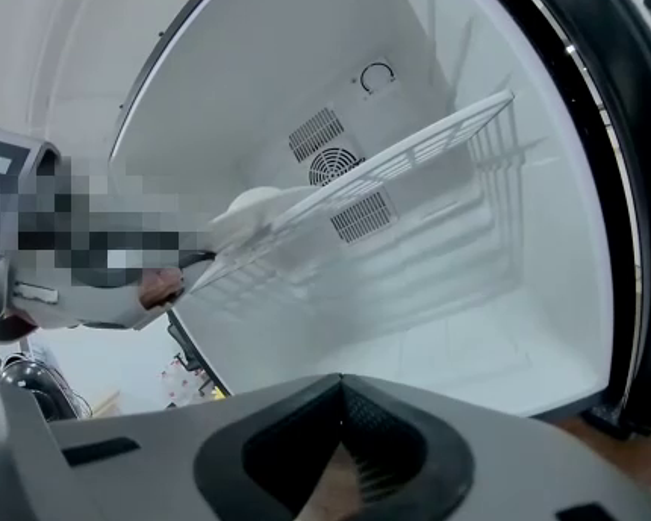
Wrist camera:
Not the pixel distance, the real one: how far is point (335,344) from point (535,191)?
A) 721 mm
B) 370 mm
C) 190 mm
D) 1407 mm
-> B
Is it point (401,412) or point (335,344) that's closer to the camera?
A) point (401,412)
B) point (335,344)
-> A
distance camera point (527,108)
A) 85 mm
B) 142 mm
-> A
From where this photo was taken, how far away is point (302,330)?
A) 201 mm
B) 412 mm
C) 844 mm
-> B
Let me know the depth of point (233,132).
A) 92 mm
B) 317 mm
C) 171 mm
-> B
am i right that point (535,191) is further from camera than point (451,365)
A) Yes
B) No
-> B
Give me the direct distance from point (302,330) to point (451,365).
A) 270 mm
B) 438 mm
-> A
